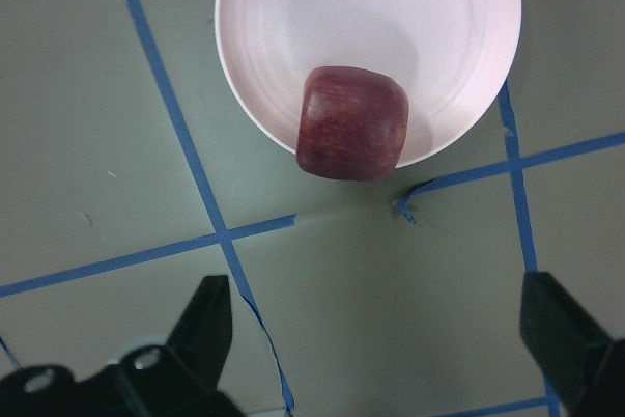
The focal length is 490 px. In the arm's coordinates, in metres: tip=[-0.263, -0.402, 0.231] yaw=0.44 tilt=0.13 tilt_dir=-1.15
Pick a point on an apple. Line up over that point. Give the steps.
Apple: at (353, 122)
Spot straight below the gripper: (364, 153)
Gap right in the picture: about -0.006 m
Gap up in the picture: about 0.018 m
Picture right, in the arm's axes = (cos(yaw), sin(yaw)) = (cos(0.44), sin(0.44)) = (0.905, 0.426)
Picture up, in the arm's axes = (-sin(yaw), cos(yaw)) = (-0.426, 0.905)
Move = gap right * picture right + gap up * picture up = -0.006 * (0.905, 0.426) + 0.018 * (-0.426, 0.905) = (-0.013, 0.014) m
Goal = tip + move = (-0.263, -0.402) + (-0.013, 0.014) = (-0.276, -0.388) m
Distance to move = sqrt((-0.013)^2 + 0.014^2) = 0.019 m
Lined up to begin with (within 0.02 m)? 0.019 < 0.02, so yes
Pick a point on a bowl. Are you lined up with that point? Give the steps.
Bowl: at (413, 3)
Spot straight below the gripper: (364, 153)
Gap right in the picture: about 0.036 m
Gap up in the picture: about 0.085 m
Picture right, in the arm's axes = (cos(yaw), sin(yaw)) = (cos(0.44), sin(0.44)) = (0.905, 0.426)
Picture up, in the arm's axes = (-sin(yaw), cos(yaw)) = (-0.426, 0.905)
Move = gap right * picture right + gap up * picture up = 0.036 * (0.905, 0.426) + 0.085 * (-0.426, 0.905) = (-0.004, 0.092) m
Goal = tip + move = (-0.263, -0.402) + (-0.004, 0.092) = (-0.267, -0.310) m
Distance to move = sqrt((-0.004)^2 + 0.092^2) = 0.092 m
Lined up (within 0.02 m)? 0.092 >= 0.02, so no
